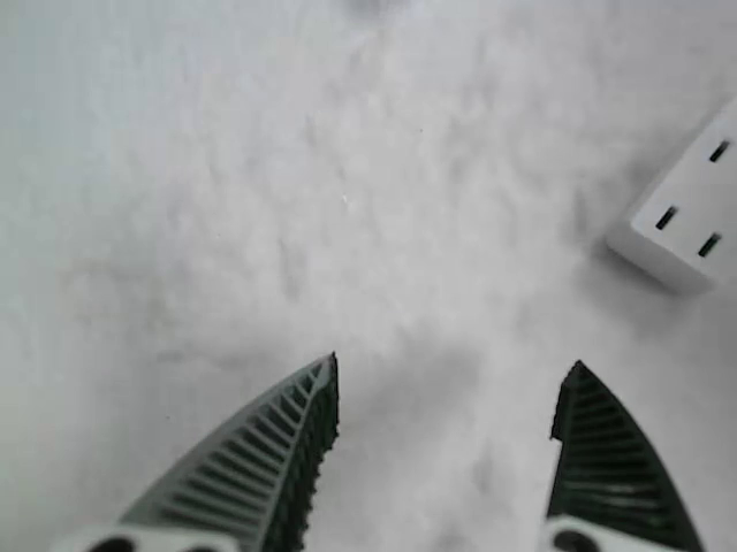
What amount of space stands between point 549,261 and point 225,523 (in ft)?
0.338

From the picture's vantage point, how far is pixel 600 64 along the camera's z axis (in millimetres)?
144

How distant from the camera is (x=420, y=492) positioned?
0.142 m

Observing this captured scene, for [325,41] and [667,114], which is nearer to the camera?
[667,114]

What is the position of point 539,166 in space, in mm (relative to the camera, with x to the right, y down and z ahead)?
(50, -29, 145)

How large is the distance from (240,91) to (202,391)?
0.308 feet

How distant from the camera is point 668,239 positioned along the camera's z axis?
123 mm

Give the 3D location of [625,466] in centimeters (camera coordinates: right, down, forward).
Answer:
(4.7, 3.4, 9.1)

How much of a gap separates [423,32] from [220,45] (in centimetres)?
6.5

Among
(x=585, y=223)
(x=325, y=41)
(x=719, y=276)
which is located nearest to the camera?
(x=719, y=276)

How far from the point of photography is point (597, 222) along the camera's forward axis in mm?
140

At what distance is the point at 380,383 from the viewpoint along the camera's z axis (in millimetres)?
147

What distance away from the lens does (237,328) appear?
158mm

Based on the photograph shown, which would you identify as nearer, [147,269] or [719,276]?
[719,276]

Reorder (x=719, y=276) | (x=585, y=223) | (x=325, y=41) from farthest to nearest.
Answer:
1. (x=325, y=41)
2. (x=585, y=223)
3. (x=719, y=276)

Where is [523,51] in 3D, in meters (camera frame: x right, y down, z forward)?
(0.047, -0.062, 0.148)

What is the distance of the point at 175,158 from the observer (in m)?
0.169

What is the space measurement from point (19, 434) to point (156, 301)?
0.063 metres

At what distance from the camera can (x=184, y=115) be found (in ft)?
0.557

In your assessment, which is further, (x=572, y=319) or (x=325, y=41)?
(x=325, y=41)

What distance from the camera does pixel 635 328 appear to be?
0.136m

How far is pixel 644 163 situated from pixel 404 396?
8.9 cm

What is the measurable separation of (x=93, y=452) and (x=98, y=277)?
2.15 inches
